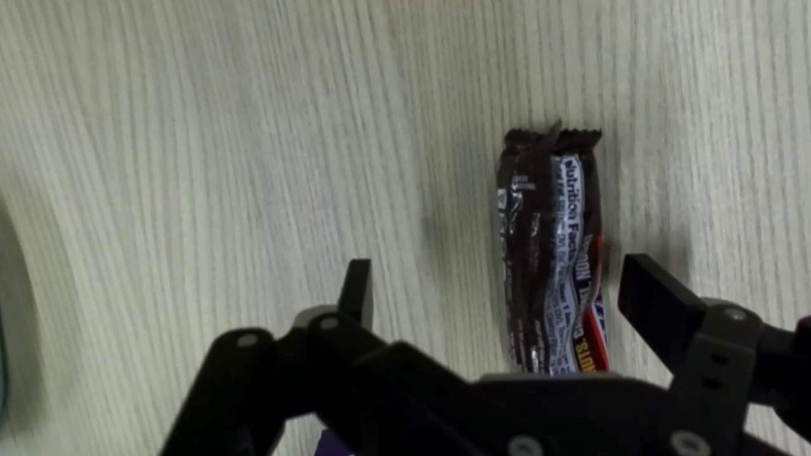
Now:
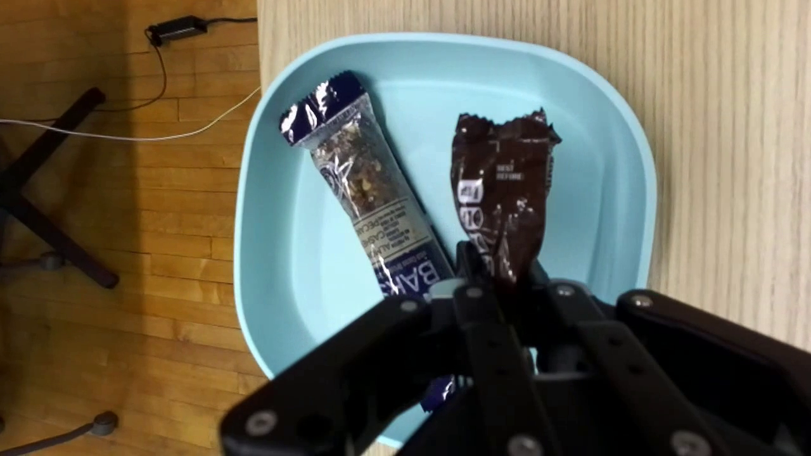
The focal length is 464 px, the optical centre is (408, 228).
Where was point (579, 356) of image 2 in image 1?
on the gripper
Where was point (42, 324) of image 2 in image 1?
out of view
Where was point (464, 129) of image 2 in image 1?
moved
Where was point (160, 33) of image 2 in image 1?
out of view
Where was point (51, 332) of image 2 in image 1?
out of view
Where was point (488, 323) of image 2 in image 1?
on the gripper
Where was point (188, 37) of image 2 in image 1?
out of view
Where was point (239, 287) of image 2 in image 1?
out of view
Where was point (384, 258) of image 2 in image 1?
out of view
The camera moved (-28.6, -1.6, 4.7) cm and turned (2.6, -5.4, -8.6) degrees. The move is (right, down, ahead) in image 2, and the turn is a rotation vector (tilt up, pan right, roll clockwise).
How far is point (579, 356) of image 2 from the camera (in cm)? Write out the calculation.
Match in image 1: it moves with the camera, so can't triangulate
Estimated depth ~ 10.0 cm
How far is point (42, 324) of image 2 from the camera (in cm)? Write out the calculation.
Match in image 1: out of view, so can't triangulate
Estimated depth ~ 153.1 cm
